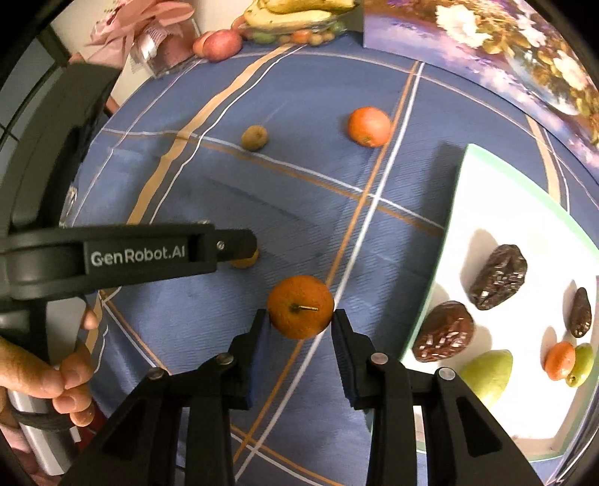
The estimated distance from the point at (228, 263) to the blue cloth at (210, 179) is 9.1 cm.
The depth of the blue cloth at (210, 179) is 20.2 cm.
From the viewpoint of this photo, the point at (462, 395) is 5.1 cm away.
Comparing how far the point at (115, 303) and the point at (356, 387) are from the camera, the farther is the point at (115, 303).
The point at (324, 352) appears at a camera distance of 14.4 cm.
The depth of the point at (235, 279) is 16.9 cm.
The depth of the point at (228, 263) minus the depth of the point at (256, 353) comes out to 9.2 cm.
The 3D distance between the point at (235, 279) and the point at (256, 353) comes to 9.5 cm.
